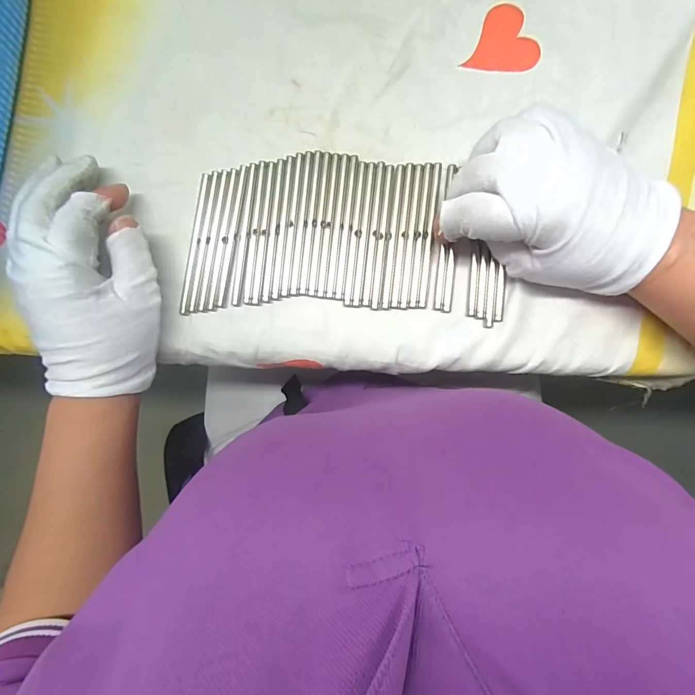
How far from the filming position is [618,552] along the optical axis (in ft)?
0.50

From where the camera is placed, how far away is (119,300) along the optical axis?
0.731ft

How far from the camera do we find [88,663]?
14.9 centimetres

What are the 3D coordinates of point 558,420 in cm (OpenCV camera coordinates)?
(11.4, 4.0, 21.2)

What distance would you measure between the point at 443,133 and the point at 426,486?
0.22m

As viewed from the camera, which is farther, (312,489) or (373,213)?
(373,213)

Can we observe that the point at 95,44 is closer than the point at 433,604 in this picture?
No

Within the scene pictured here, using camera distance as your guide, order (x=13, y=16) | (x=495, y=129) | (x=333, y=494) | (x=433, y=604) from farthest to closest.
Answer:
1. (x=13, y=16)
2. (x=495, y=129)
3. (x=333, y=494)
4. (x=433, y=604)

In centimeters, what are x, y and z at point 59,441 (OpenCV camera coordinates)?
(-17.2, 5.6, 23.4)

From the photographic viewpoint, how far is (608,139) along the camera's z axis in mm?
246

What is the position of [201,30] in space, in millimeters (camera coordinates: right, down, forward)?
(-95, -206, 255)

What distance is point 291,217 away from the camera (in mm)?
254

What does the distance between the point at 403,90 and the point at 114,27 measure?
19.2 centimetres

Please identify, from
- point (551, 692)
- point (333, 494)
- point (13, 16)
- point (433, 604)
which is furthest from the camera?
point (13, 16)

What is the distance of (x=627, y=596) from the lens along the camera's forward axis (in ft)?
0.45

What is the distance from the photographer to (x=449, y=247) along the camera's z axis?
253 mm

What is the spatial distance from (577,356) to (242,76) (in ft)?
0.94

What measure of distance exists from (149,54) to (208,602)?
31.6cm

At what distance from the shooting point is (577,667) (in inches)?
4.86

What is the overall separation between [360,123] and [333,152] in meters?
0.03

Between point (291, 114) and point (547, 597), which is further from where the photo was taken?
point (291, 114)

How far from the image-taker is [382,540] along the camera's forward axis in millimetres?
160

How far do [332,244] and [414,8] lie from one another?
0.515 feet
